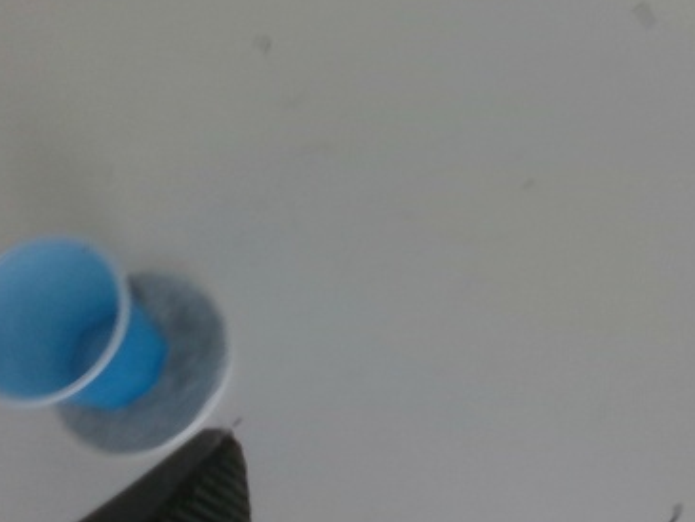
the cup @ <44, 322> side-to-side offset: 20 centimetres left
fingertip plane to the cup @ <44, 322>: 27 centimetres
